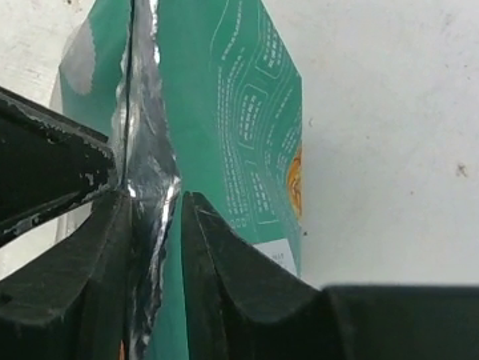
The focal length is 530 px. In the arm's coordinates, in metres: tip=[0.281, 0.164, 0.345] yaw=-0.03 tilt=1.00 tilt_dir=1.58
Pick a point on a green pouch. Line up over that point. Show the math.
Green pouch: at (176, 68)
Spot straight below the gripper: (155, 200)
Error right in the picture ≈ 0.006 m
Error up in the picture ≈ 0.040 m
Picture right, in the arm's axes = (cos(yaw), sin(yaw)) = (cos(-0.03), sin(-0.03)) = (1.000, -0.030)
Picture up, in the arm's axes = (-sin(yaw), cos(yaw)) = (0.030, 1.000)
Move = error right × picture right + error up × picture up = 0.006 × (1.000, -0.030) + 0.040 × (0.030, 1.000) = (0.007, 0.040) m
Goal = tip + move = (0.281, 0.164) + (0.007, 0.040) = (0.288, 0.204) m
Distance to move = √(0.007² + 0.040²) = 0.041 m
Lined up before moving (within 0.02 m)? 0.041 ≥ 0.02, so no
